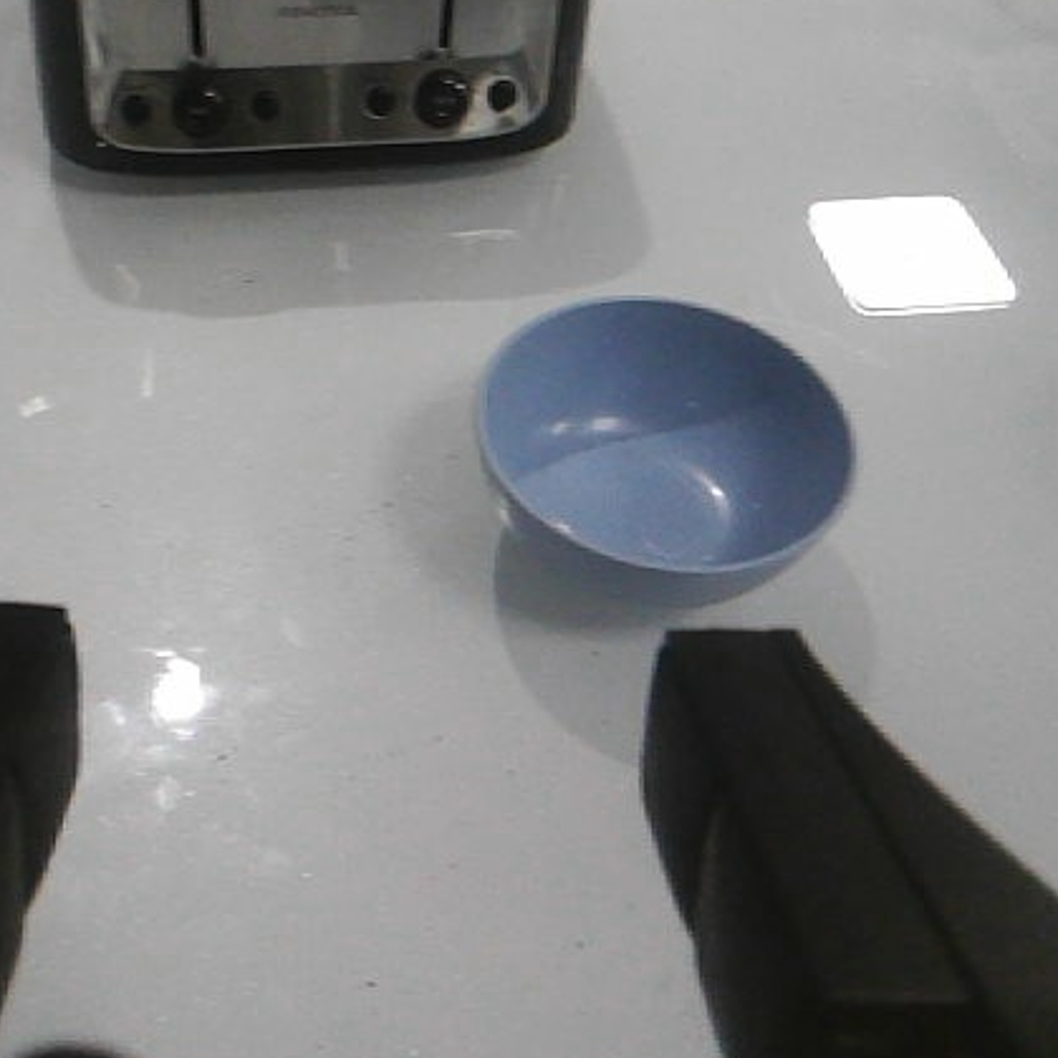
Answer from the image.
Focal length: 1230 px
<question>How wide is the blue bowl, so I know how far to open the claw?
(A) 61 mm
(B) 130 mm
(C) 29 mm
(D) 276 mm</question>
<answer>(B)</answer>
